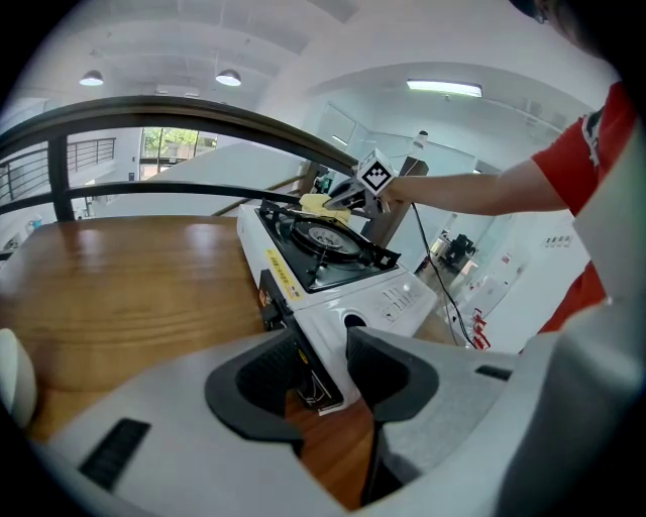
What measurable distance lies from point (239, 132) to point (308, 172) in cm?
189.8

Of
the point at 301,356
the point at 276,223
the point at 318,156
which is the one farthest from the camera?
the point at 318,156

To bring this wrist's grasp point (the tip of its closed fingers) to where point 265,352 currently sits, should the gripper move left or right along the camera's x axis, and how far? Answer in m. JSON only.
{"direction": "left", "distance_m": 0.040}

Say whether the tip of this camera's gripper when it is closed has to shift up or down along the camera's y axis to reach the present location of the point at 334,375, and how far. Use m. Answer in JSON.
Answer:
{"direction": "down", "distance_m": 0.026}

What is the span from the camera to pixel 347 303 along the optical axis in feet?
0.48

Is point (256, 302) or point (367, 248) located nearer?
point (256, 302)

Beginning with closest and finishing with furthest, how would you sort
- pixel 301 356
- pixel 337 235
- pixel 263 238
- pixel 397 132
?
pixel 301 356 < pixel 263 238 < pixel 337 235 < pixel 397 132

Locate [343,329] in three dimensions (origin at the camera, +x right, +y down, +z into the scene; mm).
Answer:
(19, 62, 119)

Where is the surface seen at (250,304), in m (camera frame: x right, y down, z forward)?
(-0.098, 0.068, 0.198)

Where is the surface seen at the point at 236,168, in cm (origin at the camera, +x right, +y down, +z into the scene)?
(-105.6, -110.6, 162.4)

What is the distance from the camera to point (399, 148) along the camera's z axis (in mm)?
2691

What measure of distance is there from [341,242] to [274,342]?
0.21m

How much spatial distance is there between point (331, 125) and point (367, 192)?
3634mm

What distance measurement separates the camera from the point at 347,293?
160mm

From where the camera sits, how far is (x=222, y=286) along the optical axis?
0.20 meters

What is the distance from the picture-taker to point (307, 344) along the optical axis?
0.10 m

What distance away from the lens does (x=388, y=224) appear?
97.8cm

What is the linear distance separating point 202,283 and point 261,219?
0.445ft

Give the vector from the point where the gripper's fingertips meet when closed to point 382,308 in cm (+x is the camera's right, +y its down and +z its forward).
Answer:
(5.9, 0.5, 4.7)

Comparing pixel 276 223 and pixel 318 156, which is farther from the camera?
pixel 318 156

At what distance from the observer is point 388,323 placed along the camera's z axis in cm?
14.1

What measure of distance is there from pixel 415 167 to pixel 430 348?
1.23 meters

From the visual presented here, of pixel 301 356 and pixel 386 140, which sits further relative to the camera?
pixel 386 140

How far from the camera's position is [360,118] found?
285.3 centimetres

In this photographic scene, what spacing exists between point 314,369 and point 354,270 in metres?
0.14

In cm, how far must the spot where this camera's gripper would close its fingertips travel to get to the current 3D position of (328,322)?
1.1

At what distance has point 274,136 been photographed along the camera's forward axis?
0.37 meters
